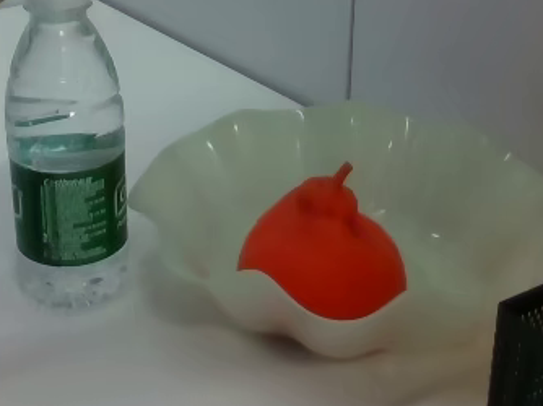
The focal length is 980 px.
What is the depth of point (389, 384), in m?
0.457
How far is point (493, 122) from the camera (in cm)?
59.9
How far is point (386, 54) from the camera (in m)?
0.669
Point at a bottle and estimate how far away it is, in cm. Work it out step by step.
Position in the image: (65, 148)
Opposite edges: (7, 137), (124, 133)
Size in the image = sqrt((124 - 7)^2 + (137 - 133)^2) = 117 px
Actual size: about 5.8 cm
Distance from the camera = focal length * actual size / size in the image = 980 * 5.8 / 117 = 48.6 cm
